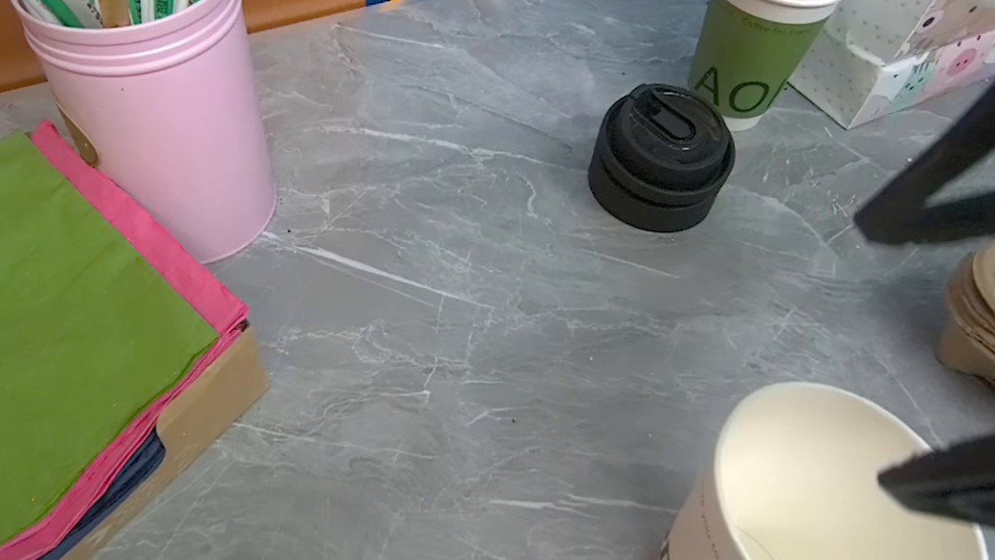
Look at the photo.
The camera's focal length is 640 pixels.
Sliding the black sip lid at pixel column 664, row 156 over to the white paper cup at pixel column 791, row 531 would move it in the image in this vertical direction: down.
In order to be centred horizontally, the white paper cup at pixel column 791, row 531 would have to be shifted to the left.
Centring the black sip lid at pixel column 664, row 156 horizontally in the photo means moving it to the left.
